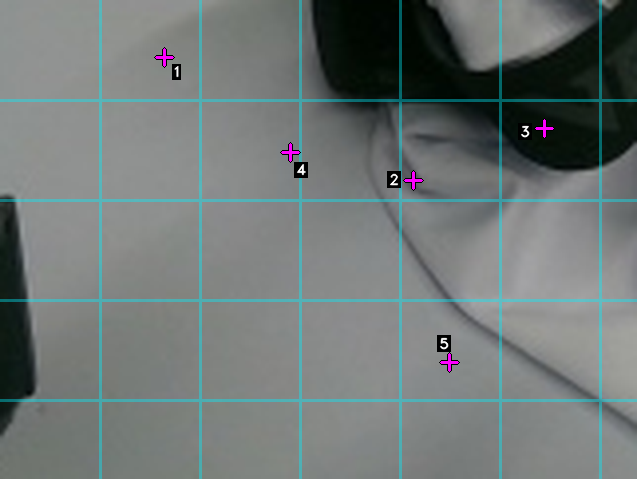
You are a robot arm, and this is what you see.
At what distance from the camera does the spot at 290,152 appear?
It's about 22.8 cm away.
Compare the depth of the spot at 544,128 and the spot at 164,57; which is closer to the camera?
The spot at 544,128 is closer.
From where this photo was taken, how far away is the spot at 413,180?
Somewhere near 21.8 cm.
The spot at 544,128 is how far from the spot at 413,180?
Best guess: 4.1 cm.
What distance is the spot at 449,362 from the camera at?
Somewhere near 19.6 cm.
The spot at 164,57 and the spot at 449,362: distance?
I get 11.8 cm.
